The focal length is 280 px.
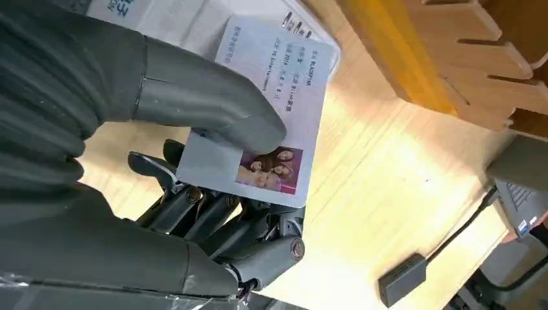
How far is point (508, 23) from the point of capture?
15.1cm

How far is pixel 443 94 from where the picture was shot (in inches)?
7.70

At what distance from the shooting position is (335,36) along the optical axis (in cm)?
21.3

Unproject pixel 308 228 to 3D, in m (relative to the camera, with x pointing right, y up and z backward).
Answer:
(0.035, -0.072, -0.283)

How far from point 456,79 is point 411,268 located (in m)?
0.29

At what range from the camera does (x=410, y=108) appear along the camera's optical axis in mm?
278

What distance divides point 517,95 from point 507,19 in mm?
45

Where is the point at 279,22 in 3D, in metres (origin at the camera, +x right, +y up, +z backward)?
(0.003, 0.086, -0.179)

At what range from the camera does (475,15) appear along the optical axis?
117mm

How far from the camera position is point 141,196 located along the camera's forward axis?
205 mm

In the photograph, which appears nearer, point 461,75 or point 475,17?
point 475,17

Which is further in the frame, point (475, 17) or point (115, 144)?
point (115, 144)

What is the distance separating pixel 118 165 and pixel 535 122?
26.1 cm

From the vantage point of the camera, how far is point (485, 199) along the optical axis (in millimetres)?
379

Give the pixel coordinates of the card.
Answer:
(298, 113)

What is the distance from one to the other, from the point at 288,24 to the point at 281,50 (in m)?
0.06

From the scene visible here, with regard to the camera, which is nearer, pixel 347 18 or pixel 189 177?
pixel 189 177

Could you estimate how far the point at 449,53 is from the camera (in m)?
0.15
